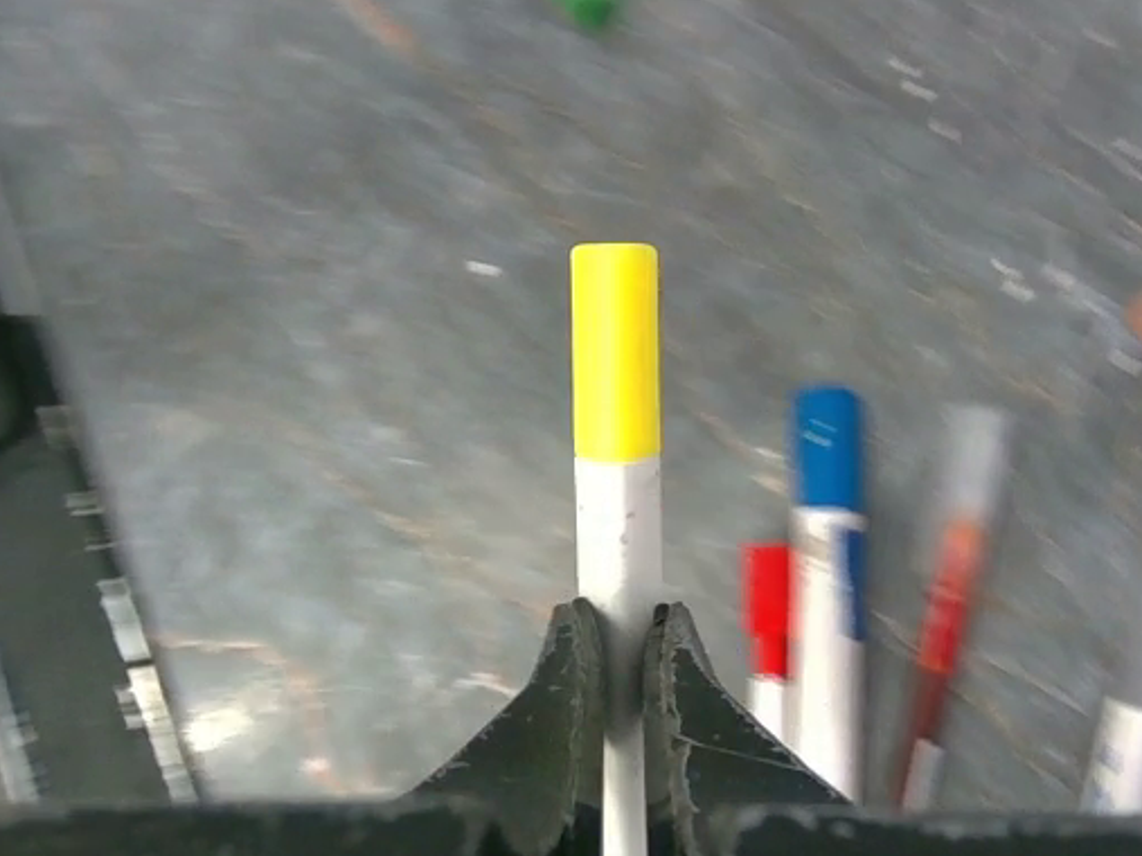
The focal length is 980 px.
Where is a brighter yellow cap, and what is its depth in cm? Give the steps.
Location: (616, 269)
Edges: (613, 244), (617, 460)
Span in the image = √((617 - 613)² + (460 - 244)²) = 216 px
Actual span ≈ 2.9 cm
Depth = focal length · actual span / span in the image = 980 · 2.9 / 216 = 13.2 cm
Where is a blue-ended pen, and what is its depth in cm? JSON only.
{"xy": [827, 415], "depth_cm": 24.4}
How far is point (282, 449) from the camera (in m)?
0.31
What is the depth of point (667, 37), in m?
0.28
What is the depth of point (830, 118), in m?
0.26
